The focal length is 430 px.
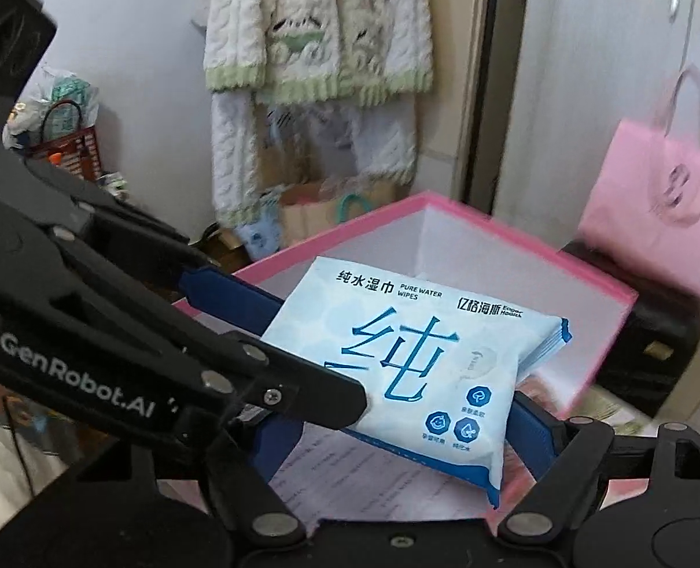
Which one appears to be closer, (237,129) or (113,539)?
(113,539)

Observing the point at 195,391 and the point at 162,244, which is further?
the point at 162,244

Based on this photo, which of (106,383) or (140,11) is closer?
(106,383)

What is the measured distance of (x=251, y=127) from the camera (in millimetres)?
913

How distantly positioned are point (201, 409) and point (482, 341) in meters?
0.095

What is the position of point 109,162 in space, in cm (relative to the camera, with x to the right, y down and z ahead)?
(-78.9, -39.6, 120.1)

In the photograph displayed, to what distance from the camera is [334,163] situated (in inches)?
57.10

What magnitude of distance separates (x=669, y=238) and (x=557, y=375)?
515 millimetres

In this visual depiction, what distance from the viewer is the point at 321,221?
108.8 centimetres

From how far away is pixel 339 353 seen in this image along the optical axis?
15.1 cm

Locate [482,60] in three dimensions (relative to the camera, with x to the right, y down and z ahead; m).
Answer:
(0.216, -0.388, 0.644)

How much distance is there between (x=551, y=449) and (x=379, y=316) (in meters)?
0.080

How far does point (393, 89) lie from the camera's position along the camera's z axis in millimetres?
961

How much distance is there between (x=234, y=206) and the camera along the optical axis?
0.988m

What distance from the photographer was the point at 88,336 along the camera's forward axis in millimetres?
68

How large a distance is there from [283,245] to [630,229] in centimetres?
85.7

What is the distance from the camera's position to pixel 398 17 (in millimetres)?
879

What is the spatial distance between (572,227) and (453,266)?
65.2 centimetres

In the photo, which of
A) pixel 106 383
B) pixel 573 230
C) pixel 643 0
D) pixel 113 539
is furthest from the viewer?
pixel 573 230

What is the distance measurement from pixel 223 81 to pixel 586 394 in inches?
31.68

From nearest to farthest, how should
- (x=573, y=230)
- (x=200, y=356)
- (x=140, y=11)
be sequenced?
(x=200, y=356) → (x=573, y=230) → (x=140, y=11)

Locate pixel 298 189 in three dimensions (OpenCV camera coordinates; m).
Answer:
(-0.153, -0.272, 1.226)

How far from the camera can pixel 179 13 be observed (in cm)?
110.4
